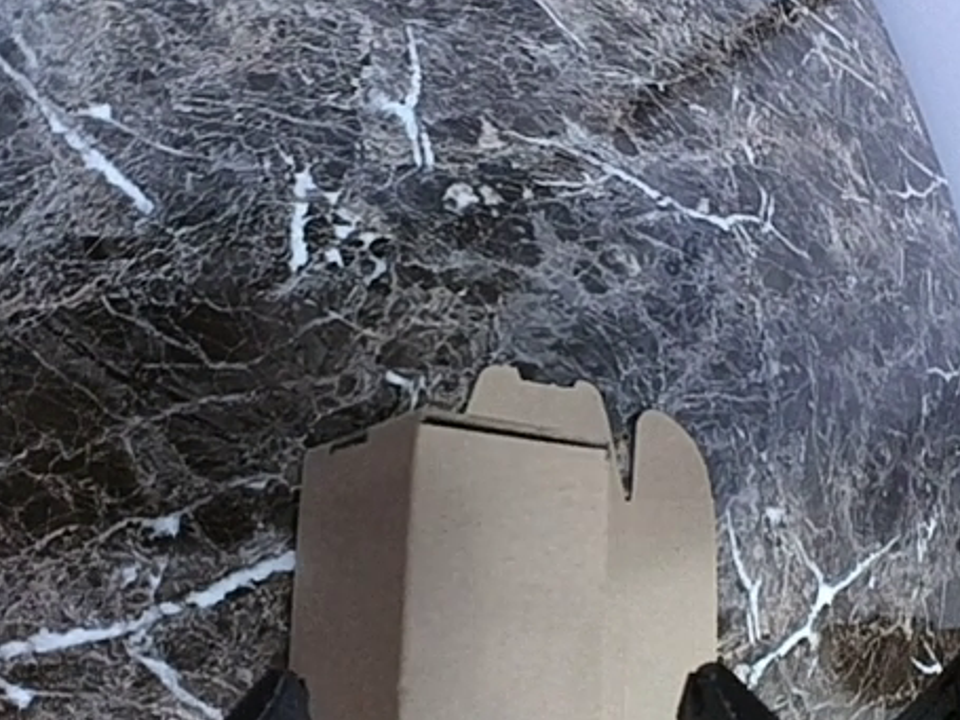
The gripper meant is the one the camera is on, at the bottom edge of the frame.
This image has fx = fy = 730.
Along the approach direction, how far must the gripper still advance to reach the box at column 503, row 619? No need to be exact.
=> 4 centimetres ahead.
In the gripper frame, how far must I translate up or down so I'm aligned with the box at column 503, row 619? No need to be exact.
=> It's 3 centimetres down in the gripper's frame.
